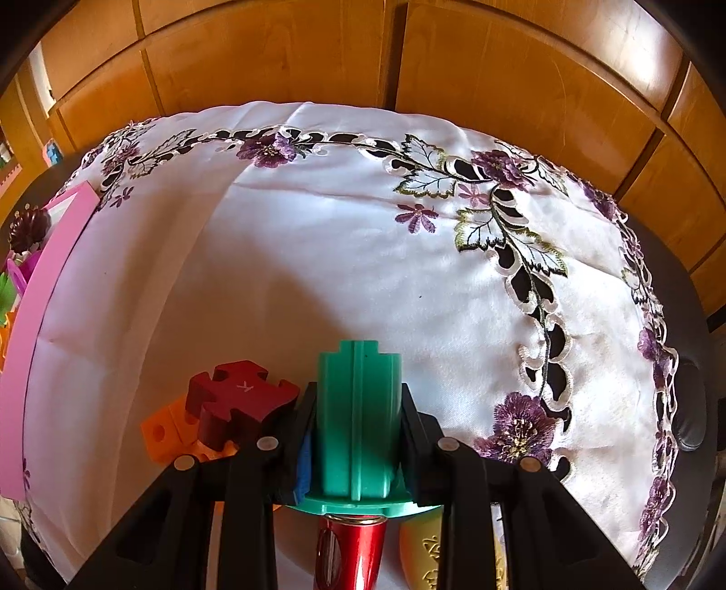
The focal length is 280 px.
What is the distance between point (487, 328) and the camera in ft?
0.468

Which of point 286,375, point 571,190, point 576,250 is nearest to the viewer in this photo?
point 286,375

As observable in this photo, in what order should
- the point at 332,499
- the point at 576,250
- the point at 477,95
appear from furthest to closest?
the point at 477,95 → the point at 576,250 → the point at 332,499

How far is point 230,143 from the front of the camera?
206 millimetres

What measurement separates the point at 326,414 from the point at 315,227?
11.7cm

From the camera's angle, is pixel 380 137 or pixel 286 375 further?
pixel 380 137

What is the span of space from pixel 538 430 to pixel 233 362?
15.7 centimetres

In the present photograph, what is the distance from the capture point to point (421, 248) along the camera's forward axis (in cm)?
16.3

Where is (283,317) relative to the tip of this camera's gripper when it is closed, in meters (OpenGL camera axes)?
(-0.038, 0.036, -0.009)

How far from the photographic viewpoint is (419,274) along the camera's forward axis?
0.155 meters

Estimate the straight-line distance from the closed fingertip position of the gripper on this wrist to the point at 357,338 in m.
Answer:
0.027

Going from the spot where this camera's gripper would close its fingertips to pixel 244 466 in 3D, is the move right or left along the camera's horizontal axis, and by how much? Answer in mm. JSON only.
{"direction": "left", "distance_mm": 32}

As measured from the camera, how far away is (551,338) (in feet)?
0.463

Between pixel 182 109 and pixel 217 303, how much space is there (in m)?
0.428

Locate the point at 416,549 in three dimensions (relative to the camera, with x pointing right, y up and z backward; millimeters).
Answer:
(23, -87, -76)

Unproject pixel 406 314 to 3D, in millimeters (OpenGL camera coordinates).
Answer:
(26, 2, -144)

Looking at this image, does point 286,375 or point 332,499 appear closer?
point 332,499

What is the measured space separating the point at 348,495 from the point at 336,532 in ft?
0.063

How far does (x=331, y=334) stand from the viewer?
137mm

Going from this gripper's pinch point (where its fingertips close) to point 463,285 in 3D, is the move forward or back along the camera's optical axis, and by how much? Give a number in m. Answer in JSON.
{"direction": "forward", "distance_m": 0.024}

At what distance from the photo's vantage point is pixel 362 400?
0.084 meters

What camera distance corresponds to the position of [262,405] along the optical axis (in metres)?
0.097

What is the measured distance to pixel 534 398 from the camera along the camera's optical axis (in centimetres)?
12.5

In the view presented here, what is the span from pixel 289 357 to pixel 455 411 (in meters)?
0.084

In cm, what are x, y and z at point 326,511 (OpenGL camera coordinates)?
(-1.0, -6.5, -7.7)

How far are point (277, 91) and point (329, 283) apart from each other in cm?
33.4

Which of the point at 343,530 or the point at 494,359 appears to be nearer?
the point at 343,530
